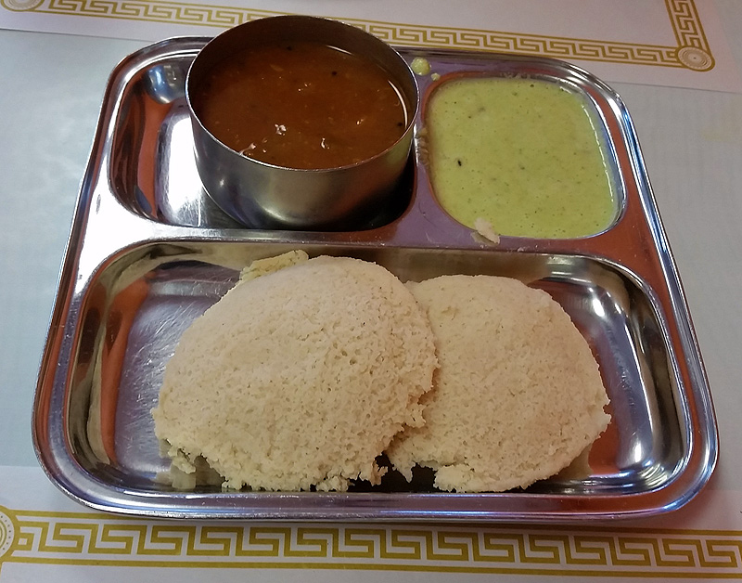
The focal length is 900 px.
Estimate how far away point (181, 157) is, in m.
0.39
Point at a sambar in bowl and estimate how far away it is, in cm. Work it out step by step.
Pixel: (301, 123)
Edges: (186, 83), (407, 161)
Size in pixels = √((407 - 186)² + (161 - 83)²) = 234 px
Physical size ≈ 9.1 cm
Distance = focal length × physical size / size in pixels = 900 × 9.1 / 234 = 35.0 cm
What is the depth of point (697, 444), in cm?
32.4
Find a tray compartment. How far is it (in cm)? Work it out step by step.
Pixel: (203, 275)
Edges: (78, 349), (667, 368)
Size in pixels = √((667 - 78)² + (368 - 349)²) = 589 px
Physical size ≈ 22.7 cm
Distance = focal length × physical size / size in pixels = 900 × 22.7 / 589 = 34.7 cm
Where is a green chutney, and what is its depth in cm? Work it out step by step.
Pixel: (518, 159)
Edges: (428, 105), (615, 214)
Size in pixels = √((615 - 428)² + (214 - 105)²) = 216 px
Physical size ≈ 9.4 cm
Distance = focal length × physical size / size in pixels = 900 × 9.4 / 216 = 39.2 cm
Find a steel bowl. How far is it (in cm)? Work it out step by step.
Pixel: (293, 185)
Edges: (245, 23), (345, 229)
Size in pixels = √((345 - 245)² + (229 - 23)²) = 229 px
Physical size ≈ 8.8 cm
Distance = focal length × physical size / size in pixels = 900 × 8.8 / 229 = 34.6 cm
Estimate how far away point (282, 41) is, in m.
0.37
